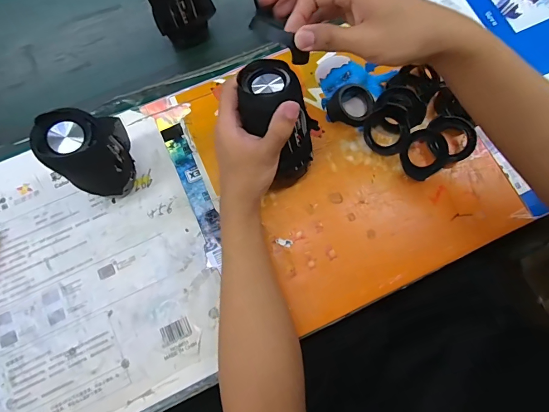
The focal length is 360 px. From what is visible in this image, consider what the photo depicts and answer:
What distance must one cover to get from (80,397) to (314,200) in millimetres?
365

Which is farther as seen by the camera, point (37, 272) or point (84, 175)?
point (37, 272)

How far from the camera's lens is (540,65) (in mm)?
540

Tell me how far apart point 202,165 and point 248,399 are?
286 mm

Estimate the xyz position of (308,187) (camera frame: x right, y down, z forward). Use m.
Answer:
(0.047, -0.026, 0.484)

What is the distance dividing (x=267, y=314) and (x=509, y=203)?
355 millimetres

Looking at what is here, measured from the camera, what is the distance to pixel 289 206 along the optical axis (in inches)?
18.86

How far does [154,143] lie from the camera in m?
0.502

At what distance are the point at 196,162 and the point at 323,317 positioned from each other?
10.35 inches

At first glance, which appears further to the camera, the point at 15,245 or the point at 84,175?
the point at 15,245

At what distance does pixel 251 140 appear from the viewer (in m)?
0.376

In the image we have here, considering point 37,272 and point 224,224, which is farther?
point 37,272

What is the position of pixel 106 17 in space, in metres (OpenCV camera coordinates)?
(-0.263, -0.295, 0.561)

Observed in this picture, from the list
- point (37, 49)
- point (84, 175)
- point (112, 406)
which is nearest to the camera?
point (84, 175)

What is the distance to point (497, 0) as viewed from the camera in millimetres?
538

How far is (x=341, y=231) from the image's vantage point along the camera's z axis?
1.547 feet

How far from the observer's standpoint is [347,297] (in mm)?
454

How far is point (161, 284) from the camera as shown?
1.514 ft

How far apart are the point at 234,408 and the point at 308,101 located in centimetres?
38.9

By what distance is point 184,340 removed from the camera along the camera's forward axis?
1.475 feet

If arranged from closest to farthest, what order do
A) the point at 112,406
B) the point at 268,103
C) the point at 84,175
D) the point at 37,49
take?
the point at 268,103
the point at 84,175
the point at 112,406
the point at 37,49

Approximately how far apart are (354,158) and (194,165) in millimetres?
221

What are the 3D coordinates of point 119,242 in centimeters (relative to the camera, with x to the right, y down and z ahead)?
(-19.8, 4.7, 47.4)
